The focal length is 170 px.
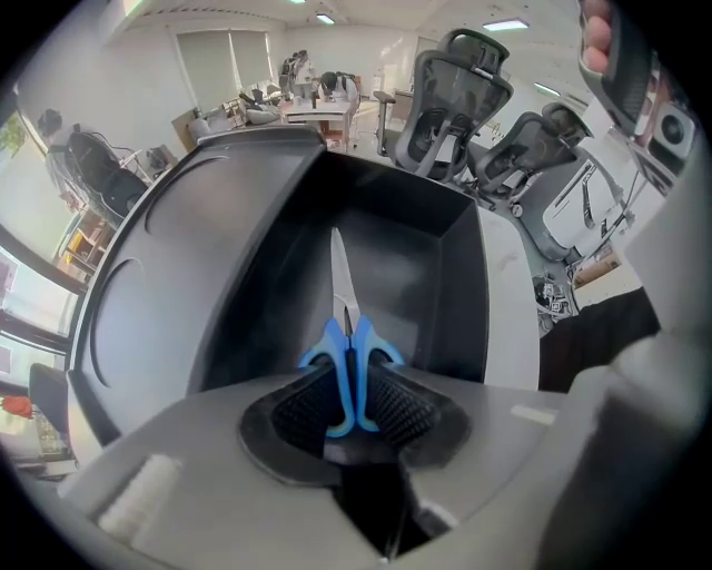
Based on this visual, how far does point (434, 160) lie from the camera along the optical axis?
0.740m

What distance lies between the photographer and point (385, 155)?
36.45 inches

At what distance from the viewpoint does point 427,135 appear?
0.674 metres

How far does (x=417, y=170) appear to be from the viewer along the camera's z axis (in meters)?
0.813

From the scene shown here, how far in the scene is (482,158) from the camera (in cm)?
79.7

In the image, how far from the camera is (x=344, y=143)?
1452 millimetres

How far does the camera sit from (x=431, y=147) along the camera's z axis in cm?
70.4
